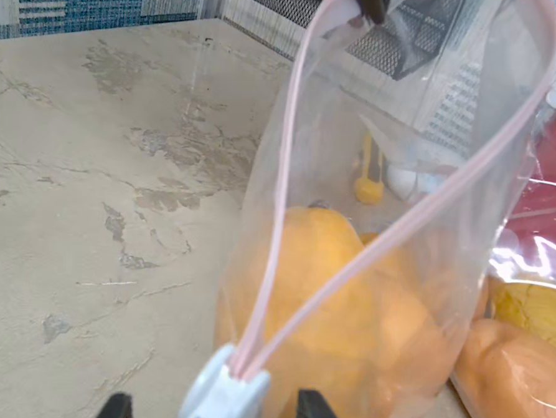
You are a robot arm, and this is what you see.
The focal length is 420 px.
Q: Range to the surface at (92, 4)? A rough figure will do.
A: 0.60 meters
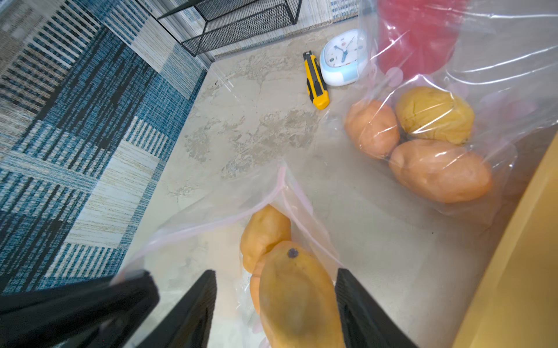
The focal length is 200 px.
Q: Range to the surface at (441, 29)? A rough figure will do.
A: 0.22 meters
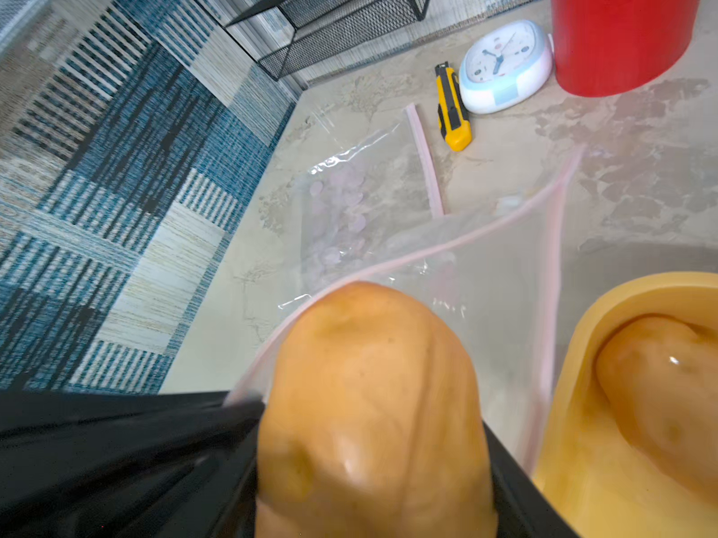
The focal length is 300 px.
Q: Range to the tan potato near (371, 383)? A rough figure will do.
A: 0.08 meters
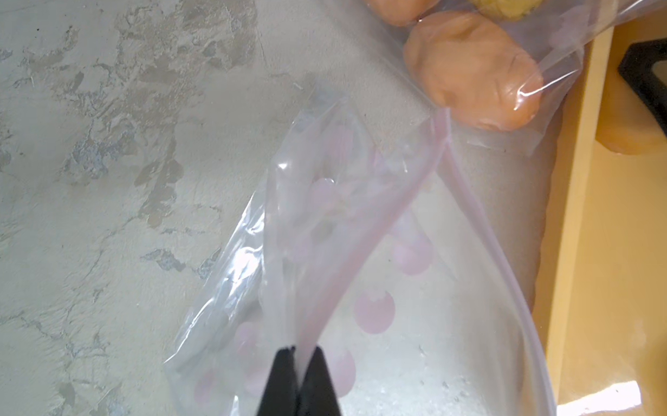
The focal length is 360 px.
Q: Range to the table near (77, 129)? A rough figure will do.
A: 0.32 meters
